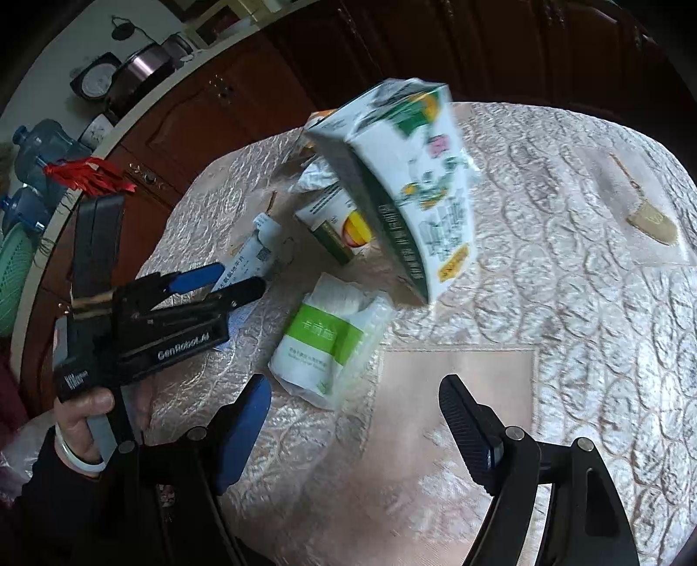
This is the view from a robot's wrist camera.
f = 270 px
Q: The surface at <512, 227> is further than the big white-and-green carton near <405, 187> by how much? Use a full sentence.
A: The range offset of the surface at <512, 227> beyond the big white-and-green carton near <405, 187> is 6.9 centimetres.
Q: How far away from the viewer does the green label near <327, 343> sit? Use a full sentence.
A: The estimated depth of the green label near <327, 343> from the camera is 15.7 centimetres.
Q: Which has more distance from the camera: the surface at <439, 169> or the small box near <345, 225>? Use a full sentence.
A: Seen from the camera, of the small box near <345, 225> and the surface at <439, 169> the further one is the small box near <345, 225>.
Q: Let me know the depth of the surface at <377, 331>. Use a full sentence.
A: The z-distance from the camera to the surface at <377, 331> is 16.1 centimetres.
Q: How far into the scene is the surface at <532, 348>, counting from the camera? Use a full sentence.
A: The distance from the camera to the surface at <532, 348> is 12.6 centimetres.
